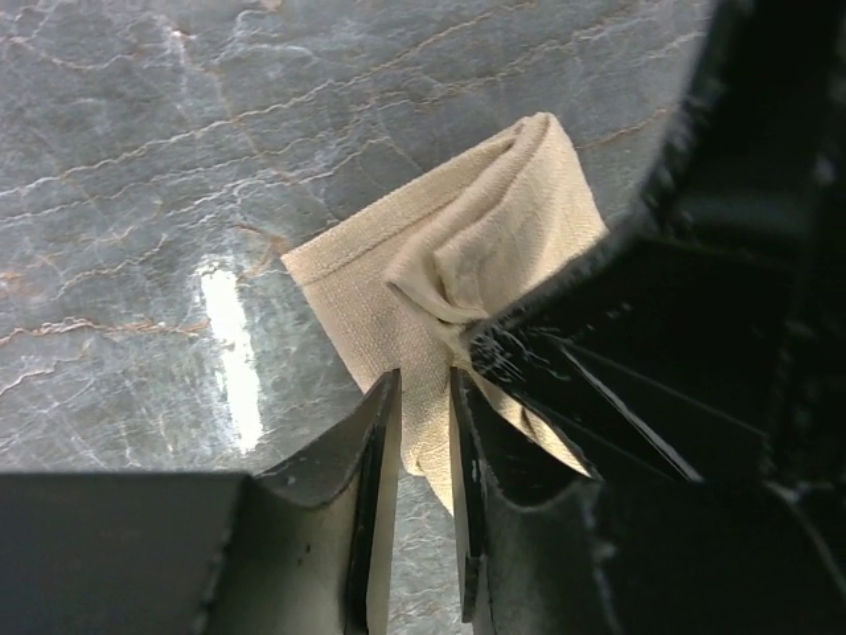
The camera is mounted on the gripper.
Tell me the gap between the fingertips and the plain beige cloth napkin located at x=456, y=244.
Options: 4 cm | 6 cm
4 cm

